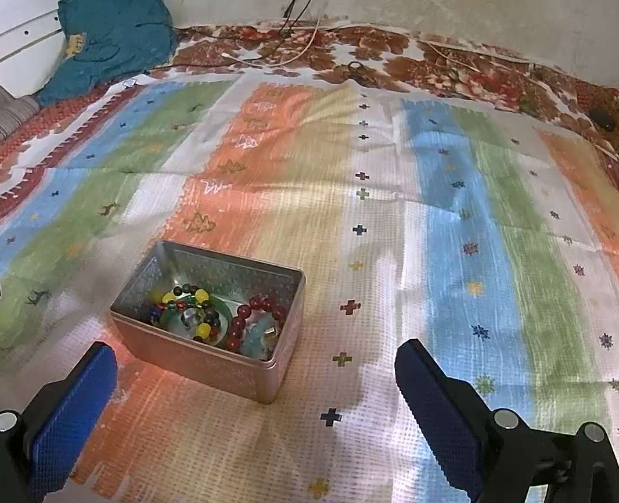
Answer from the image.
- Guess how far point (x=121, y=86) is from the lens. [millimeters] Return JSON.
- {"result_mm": 747}
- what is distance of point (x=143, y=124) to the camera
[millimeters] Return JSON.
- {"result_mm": 599}
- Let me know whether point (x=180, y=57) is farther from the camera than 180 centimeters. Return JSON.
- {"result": false}
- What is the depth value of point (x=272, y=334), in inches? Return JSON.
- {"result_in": 12}
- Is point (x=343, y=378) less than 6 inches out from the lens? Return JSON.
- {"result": false}
